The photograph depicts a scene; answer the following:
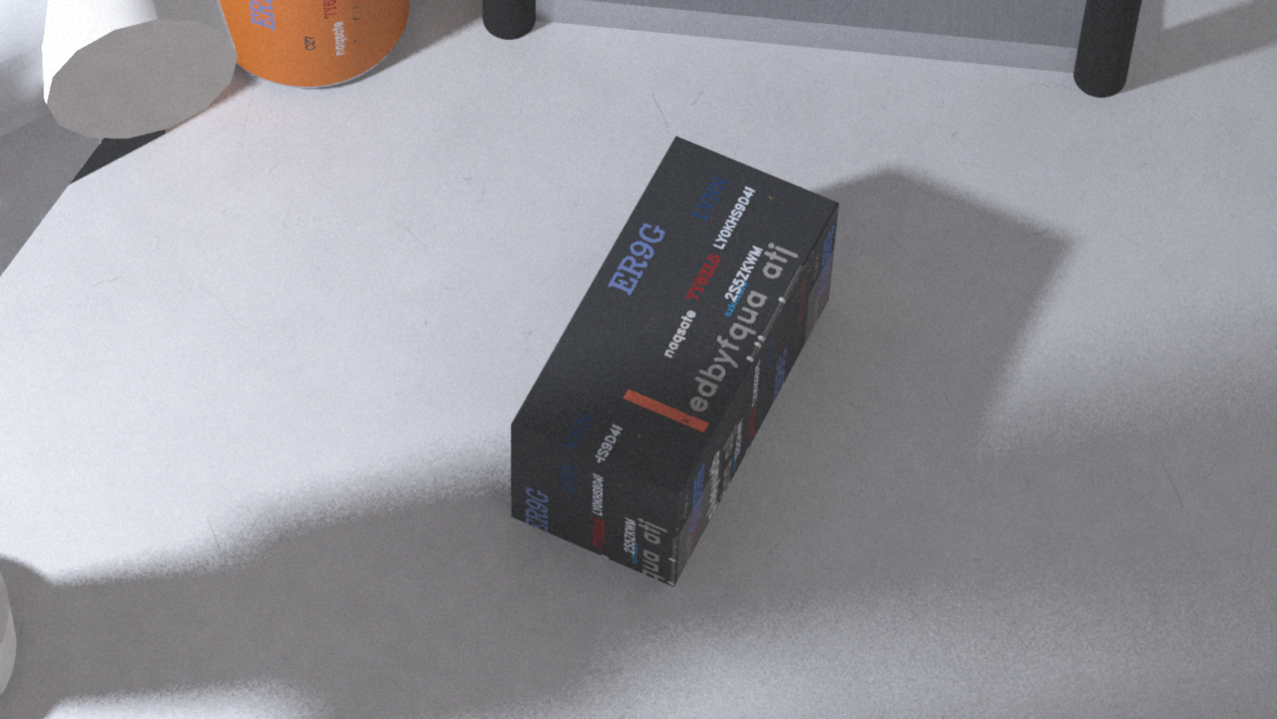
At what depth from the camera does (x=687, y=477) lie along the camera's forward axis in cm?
153.9

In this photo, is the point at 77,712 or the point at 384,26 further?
the point at 384,26

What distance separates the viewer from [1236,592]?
159.5cm

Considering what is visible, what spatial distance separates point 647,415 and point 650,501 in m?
0.029

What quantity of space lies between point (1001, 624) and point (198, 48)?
0.435 metres

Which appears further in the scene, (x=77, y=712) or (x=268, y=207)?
(x=268, y=207)

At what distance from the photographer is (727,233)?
5.210 ft

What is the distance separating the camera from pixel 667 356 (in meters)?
1.563

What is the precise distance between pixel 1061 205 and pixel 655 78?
0.156 m

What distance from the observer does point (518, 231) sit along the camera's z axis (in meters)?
1.664

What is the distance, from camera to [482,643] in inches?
62.17

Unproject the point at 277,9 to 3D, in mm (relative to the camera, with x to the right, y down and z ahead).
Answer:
(-128, -124, 1648)

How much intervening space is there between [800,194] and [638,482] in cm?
12.6

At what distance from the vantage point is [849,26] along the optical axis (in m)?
1.694

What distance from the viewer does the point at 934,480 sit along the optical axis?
5.299 ft

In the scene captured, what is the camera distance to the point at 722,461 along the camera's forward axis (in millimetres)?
1584

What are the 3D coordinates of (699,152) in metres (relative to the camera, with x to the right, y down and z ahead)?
(0.021, -0.072, 1.605)

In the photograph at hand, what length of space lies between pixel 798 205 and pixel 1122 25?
15.1 cm

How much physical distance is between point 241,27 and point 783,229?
0.221m

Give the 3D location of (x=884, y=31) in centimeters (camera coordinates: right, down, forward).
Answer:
(9.0, -12.0, 169.4)
